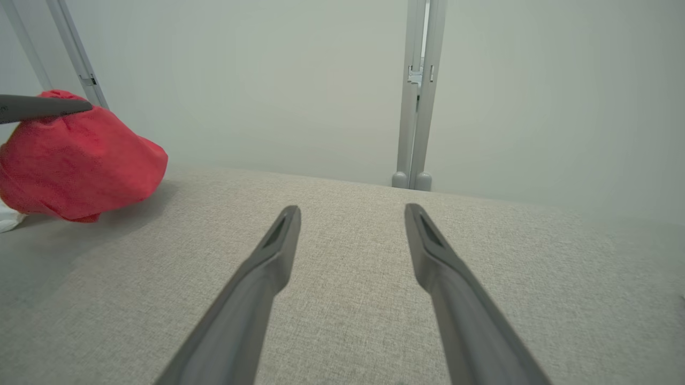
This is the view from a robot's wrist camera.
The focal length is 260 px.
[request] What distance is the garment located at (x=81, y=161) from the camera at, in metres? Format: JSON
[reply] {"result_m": 0.250}
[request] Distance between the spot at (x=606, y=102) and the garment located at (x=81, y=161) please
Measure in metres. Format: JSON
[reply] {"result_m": 0.851}
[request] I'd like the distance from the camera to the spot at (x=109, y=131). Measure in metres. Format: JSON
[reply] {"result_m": 0.273}
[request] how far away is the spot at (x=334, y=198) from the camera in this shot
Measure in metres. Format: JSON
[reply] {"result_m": 0.349}
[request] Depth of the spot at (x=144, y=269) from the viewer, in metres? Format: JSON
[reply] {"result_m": 0.240}
